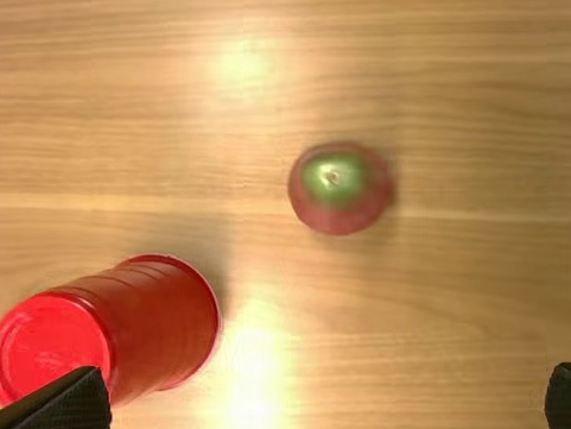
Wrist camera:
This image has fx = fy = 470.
- Find which of pixel (276, 285) and the small round red fruit lies farther from the camera.
- For pixel (276, 285) versus the small round red fruit, the deeper object is pixel (276, 285).
- Say the depth of the set-aside cup near (107, 328).
- The photo places the set-aside cup near (107, 328) at a depth of 21.8 centimetres.
